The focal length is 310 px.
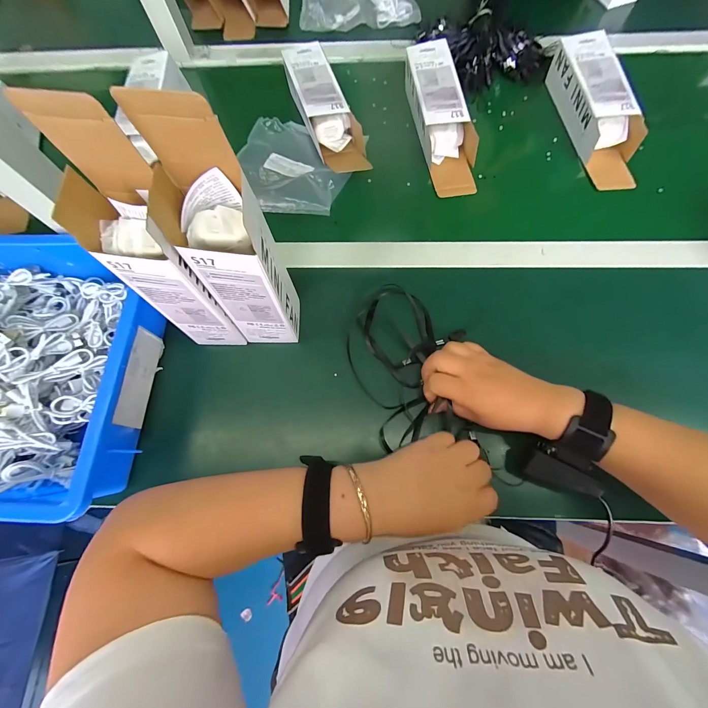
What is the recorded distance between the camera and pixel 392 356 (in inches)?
14.70

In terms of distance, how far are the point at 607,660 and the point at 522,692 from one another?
5.2cm

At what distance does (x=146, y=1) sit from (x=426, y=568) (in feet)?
2.86

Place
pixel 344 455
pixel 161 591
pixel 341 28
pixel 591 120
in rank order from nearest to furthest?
1. pixel 161 591
2. pixel 344 455
3. pixel 591 120
4. pixel 341 28

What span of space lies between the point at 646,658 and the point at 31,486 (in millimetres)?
520

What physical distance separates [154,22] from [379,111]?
410 mm

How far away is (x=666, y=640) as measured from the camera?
0.571ft

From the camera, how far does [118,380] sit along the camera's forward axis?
0.974 ft

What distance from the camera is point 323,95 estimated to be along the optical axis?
1.458 feet

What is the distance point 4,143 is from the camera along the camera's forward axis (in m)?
0.28

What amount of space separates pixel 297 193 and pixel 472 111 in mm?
352

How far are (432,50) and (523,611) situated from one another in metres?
0.68

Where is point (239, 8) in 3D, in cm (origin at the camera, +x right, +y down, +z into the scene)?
(-21.8, -65.8, 58.8)

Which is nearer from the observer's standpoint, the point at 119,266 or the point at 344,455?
the point at 119,266

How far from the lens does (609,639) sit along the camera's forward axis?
17.5cm

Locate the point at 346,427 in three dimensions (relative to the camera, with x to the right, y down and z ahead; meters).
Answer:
(-0.009, 0.085, 0.355)

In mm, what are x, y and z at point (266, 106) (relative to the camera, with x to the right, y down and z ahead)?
(-183, -519, 645)

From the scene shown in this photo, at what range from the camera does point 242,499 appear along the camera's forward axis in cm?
28.5

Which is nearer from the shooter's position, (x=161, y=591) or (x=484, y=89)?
(x=161, y=591)

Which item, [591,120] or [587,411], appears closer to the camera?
[587,411]

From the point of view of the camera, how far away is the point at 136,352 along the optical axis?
0.33 metres

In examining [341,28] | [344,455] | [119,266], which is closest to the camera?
[119,266]

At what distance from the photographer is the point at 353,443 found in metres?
0.35
